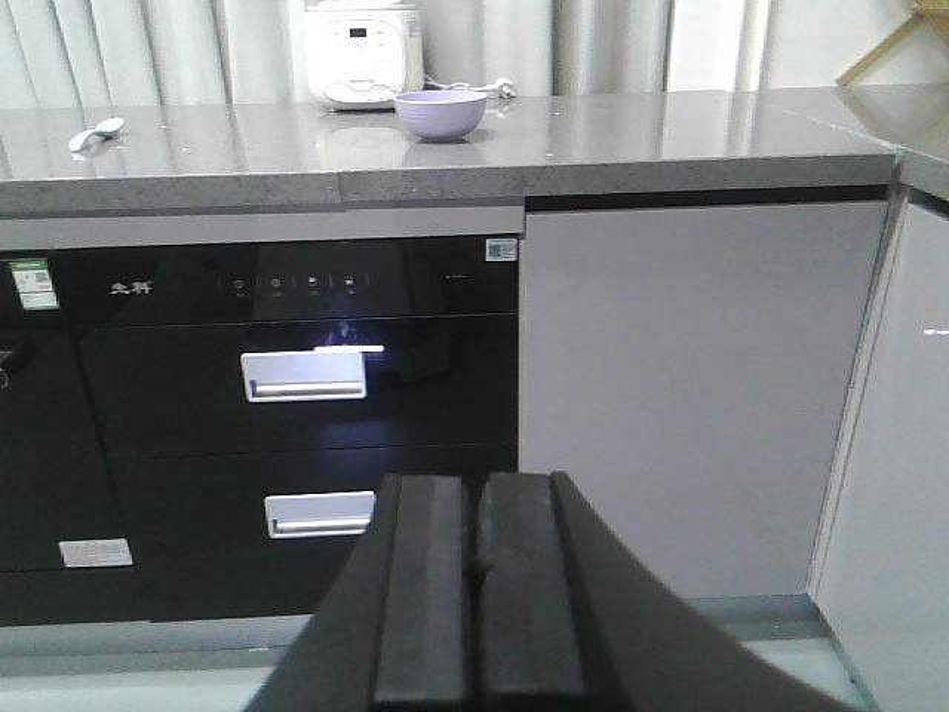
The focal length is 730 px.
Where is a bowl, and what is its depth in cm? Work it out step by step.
Location: (442, 114)
Opposite edges: (401, 117), (483, 113)
Size in the image = √((483 - 401)² + (117 - 113)²) = 82 px
True size ≈ 11.4 cm
Distance from the camera = focal length × true size / size in the image = 730 × 11.4 / 82 = 101.5 cm
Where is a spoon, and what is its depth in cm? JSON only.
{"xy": [107, 126], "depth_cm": 112.1}
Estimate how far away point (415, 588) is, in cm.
8.3
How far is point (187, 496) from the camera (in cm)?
109.7
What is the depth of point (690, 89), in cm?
148.0
